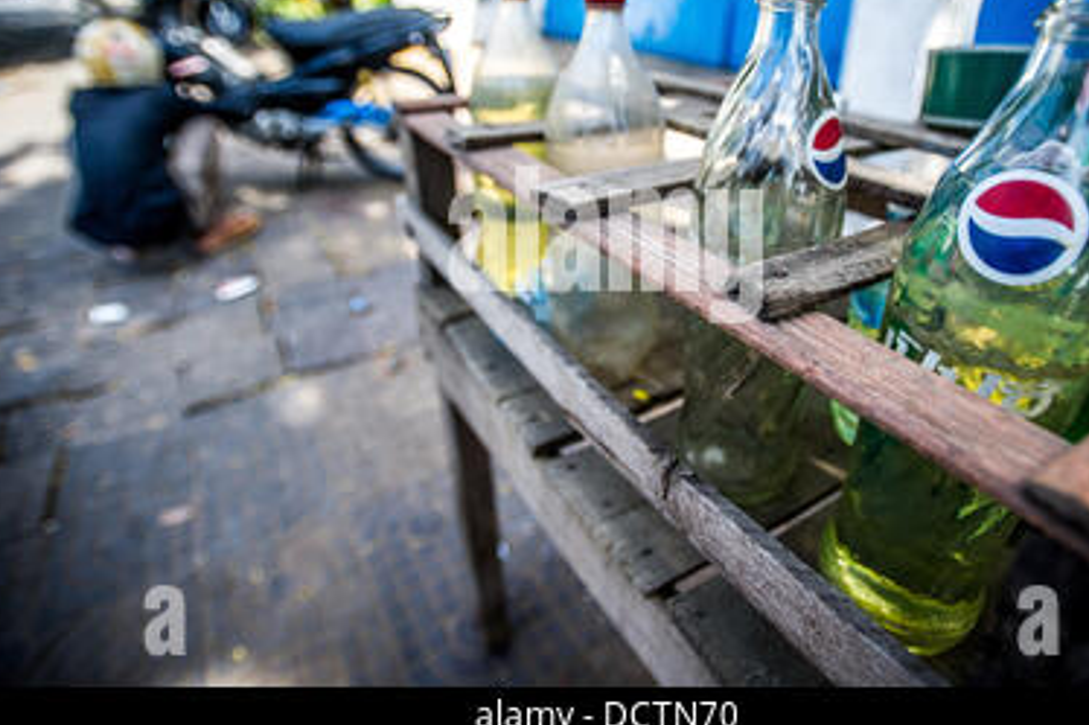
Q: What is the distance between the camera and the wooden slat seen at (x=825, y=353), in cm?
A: About 42 cm from the camera.
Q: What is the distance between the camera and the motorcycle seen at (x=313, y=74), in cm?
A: About 280 cm from the camera.
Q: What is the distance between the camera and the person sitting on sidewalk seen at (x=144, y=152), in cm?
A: About 227 cm from the camera.
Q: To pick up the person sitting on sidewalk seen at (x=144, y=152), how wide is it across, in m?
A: It's about 0.43 m across.
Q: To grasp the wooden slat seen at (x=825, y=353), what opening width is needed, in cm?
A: Somewhere near 3 cm.
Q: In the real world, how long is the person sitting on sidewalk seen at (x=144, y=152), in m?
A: It's 0.78 m long.
